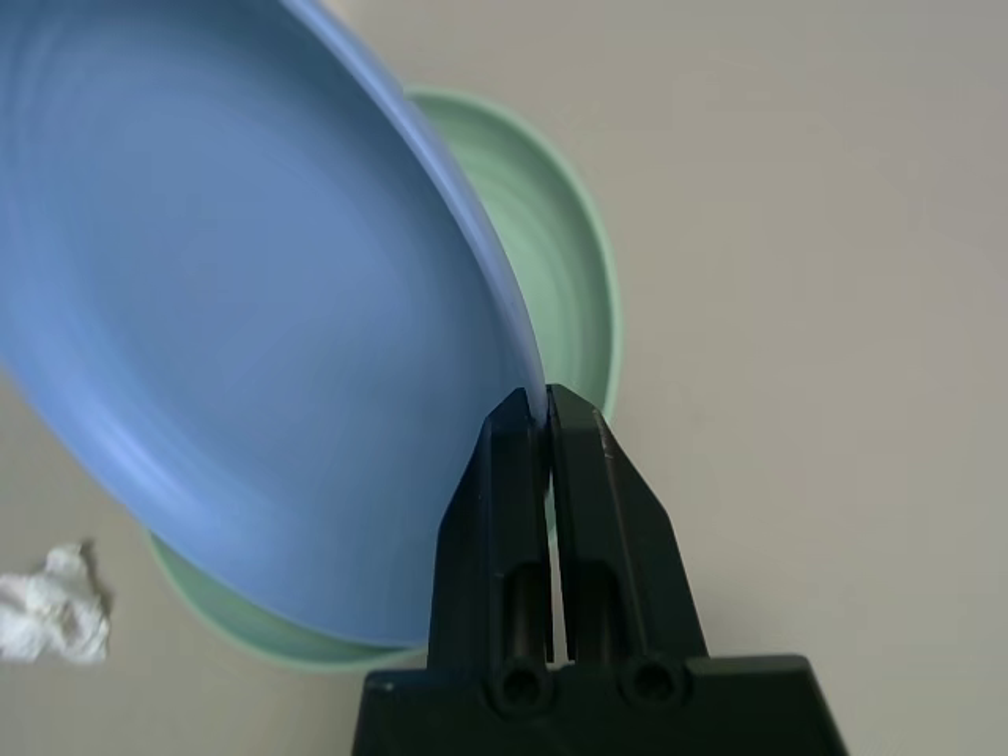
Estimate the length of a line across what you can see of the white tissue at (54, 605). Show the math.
Real span: about 4.1 cm
Edges: (54, 548), (54, 651)
Span in pixels = 651 - 548 = 103 px
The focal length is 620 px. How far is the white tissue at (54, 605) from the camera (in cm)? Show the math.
Distance = focal length * real span / span in pixels = 620 * 4.1 / 103 = 24.7 cm
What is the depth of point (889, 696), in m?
0.16
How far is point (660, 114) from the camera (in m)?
0.22
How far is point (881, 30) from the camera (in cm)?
20.2
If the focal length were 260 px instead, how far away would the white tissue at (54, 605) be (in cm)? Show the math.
Distance = focal length * real span / span in pixels = 260 * 4.1 / 103 = 10.3 cm
